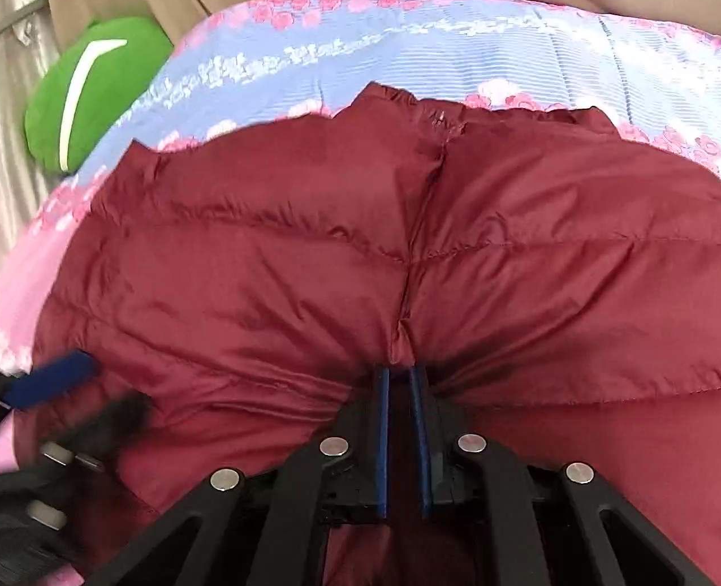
Of the two, the surface at (x=480, y=102) and the surface at (x=378, y=335), the farther is the surface at (x=480, y=102).
A straight line from the surface at (x=651, y=104) to the surface at (x=181, y=408) would be 0.410 metres long.
Between the surface at (x=257, y=86) and the surface at (x=567, y=393), the one that lies farther from the camera is the surface at (x=257, y=86).
Between the surface at (x=480, y=102) and the surface at (x=378, y=335), the distance is 0.240 metres.
The distance between the lens and the surface at (x=181, y=408) is 0.116 metres.
Of the surface at (x=651, y=104) and the surface at (x=313, y=286), the one sitting further away is the surface at (x=651, y=104).
